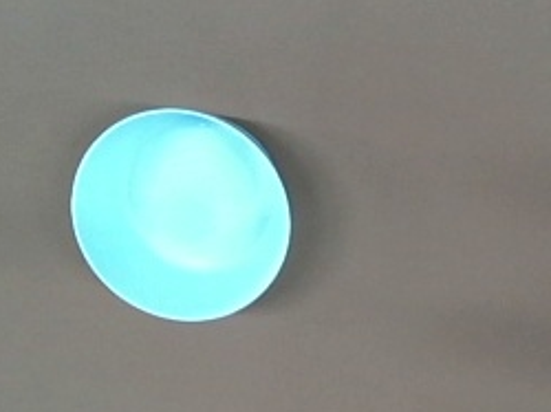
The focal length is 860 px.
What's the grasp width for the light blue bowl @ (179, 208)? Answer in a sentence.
It's about 118 mm across.

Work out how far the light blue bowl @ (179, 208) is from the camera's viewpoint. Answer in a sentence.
The camera is 494 mm from the light blue bowl @ (179, 208).

